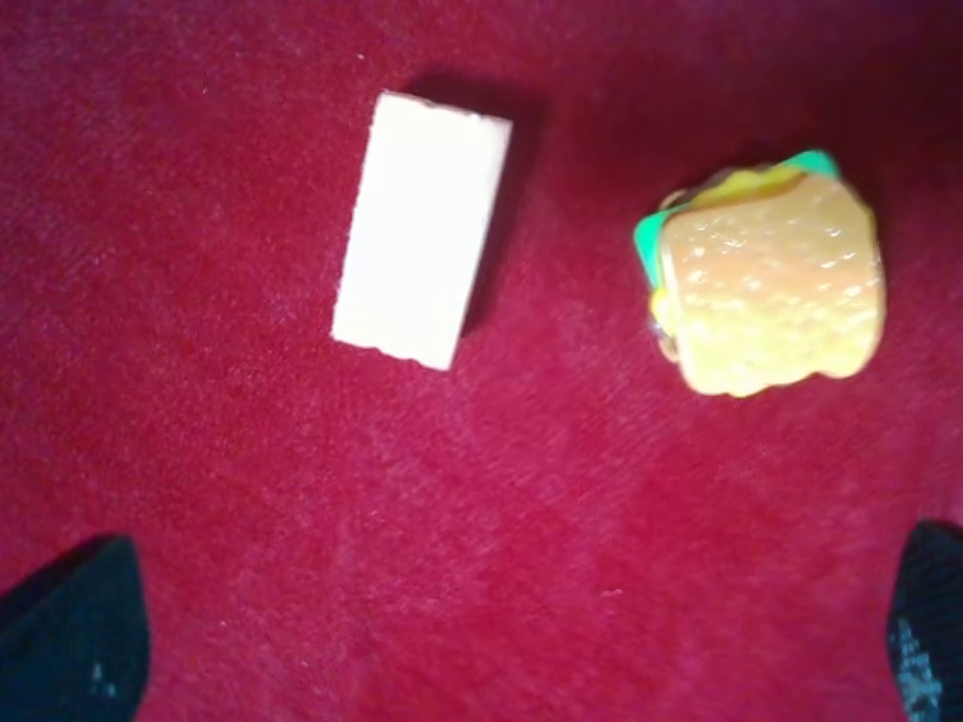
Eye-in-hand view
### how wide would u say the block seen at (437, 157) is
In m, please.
Approximately 0.035 m.

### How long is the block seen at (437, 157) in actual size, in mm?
Estimated 66 mm.

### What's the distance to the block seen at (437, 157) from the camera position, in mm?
About 234 mm.

